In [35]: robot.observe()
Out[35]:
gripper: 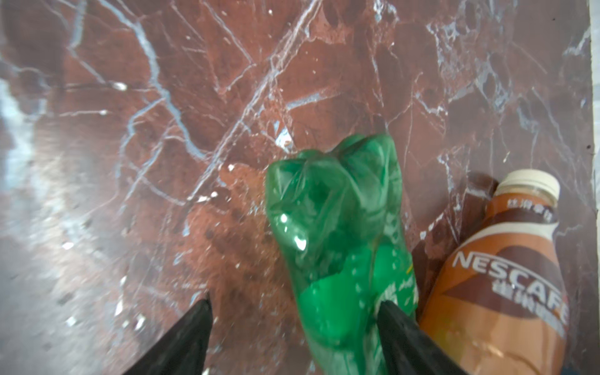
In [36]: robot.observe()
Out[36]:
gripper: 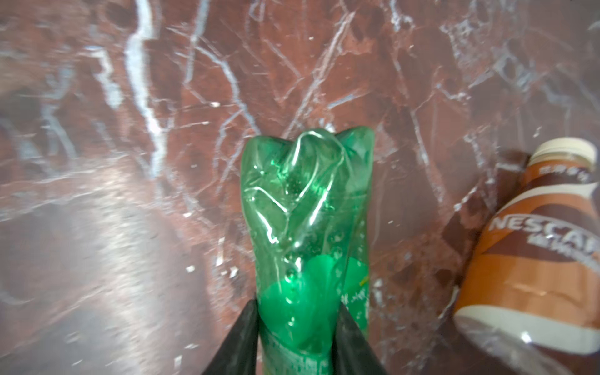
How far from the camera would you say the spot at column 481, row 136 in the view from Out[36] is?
I'd say 18.0 centimeters.
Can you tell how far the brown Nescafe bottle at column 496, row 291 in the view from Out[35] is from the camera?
The depth is 11.4 centimeters.
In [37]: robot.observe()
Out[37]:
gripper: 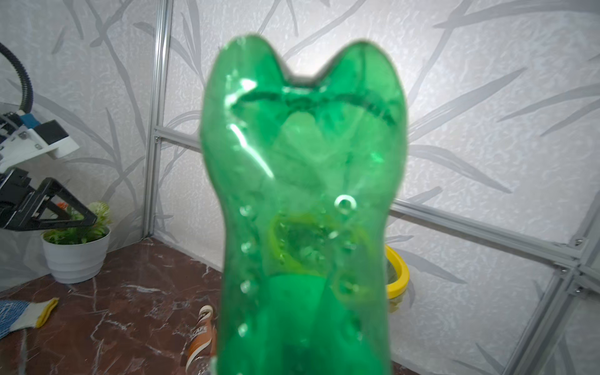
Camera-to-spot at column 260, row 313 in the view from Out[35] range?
It's 11.7 centimeters away.
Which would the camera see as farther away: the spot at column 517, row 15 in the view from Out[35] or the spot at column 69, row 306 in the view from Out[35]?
Looks like the spot at column 517, row 15 in the view from Out[35].
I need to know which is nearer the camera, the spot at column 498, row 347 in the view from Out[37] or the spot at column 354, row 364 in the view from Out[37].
The spot at column 354, row 364 in the view from Out[37] is nearer.
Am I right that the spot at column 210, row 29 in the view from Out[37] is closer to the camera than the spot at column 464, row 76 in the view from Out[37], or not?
Nope.
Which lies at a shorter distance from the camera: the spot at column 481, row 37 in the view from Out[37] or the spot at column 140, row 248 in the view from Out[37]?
The spot at column 481, row 37 in the view from Out[37], by the look of it.
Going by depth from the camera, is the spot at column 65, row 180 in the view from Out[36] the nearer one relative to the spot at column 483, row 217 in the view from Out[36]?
Yep.
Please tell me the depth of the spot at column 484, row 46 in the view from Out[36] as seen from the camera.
About 18.7 centimeters.
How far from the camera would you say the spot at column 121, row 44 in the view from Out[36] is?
Around 12.9 centimeters.
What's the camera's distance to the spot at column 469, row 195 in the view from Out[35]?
Approximately 17.0 centimeters.
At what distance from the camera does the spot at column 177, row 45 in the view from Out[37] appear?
I'd say 73.7 centimeters.
